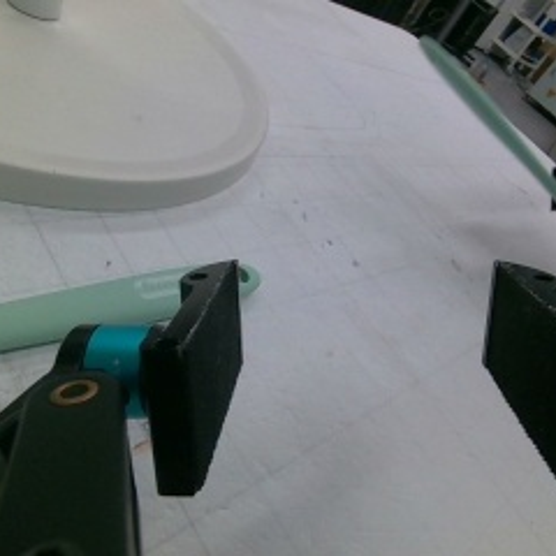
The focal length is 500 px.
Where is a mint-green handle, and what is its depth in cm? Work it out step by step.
Pixel: (15, 325)
Edges: (7, 301), (17, 349)
Span in the image = √((17 - 7)² + (349 - 301)²) = 49 px
Actual span ≈ 1.2 cm
Depth = focal length · actual span / span in the image = 500 · 1.2 / 49 = 12.2 cm
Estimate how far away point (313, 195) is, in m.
0.238
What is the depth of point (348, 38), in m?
0.469
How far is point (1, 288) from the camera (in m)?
0.125
